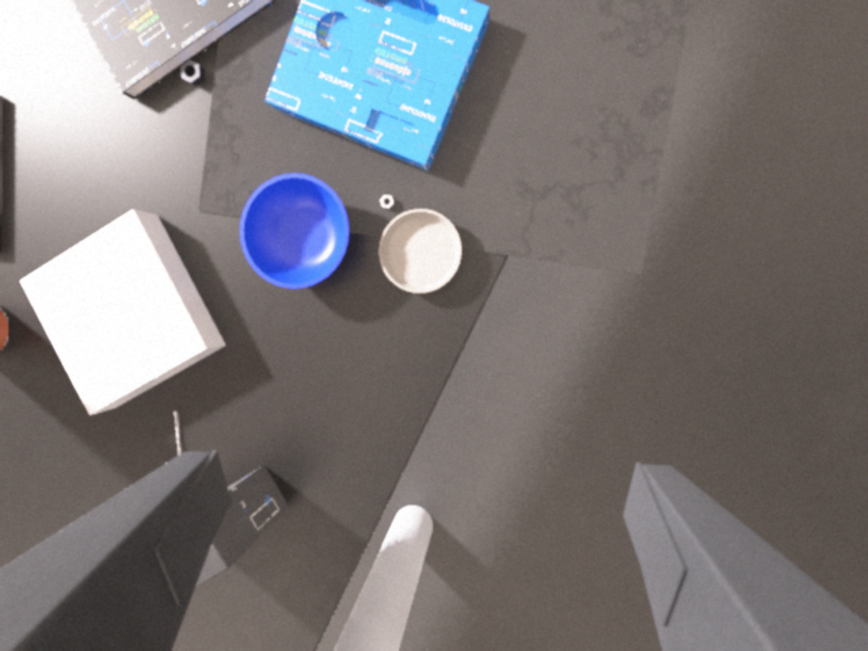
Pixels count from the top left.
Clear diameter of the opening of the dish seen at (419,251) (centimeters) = 6
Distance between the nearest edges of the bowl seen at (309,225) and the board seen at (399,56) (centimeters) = 4
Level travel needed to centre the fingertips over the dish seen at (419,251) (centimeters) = 9
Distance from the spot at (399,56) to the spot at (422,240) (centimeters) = 14
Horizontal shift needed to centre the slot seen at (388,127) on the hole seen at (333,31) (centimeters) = 9
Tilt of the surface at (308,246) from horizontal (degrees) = 0
